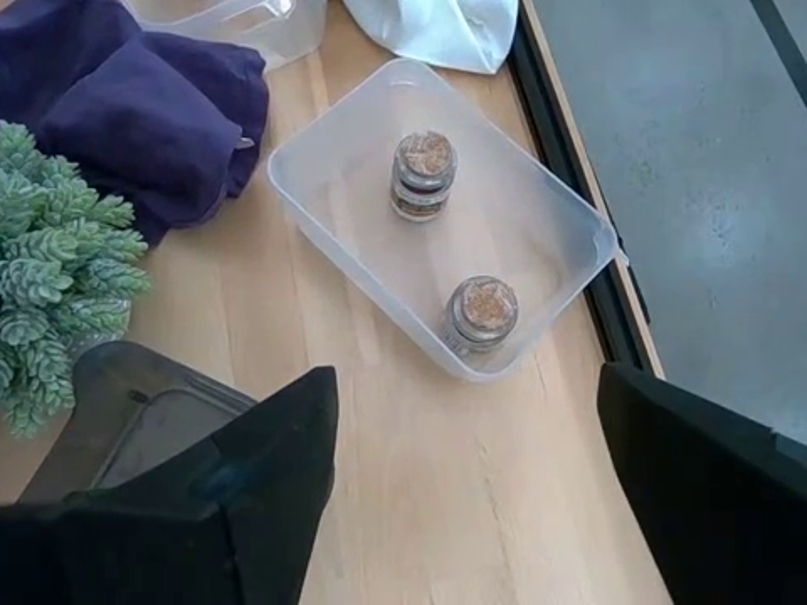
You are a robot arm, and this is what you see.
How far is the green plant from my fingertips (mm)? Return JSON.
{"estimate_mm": 237}

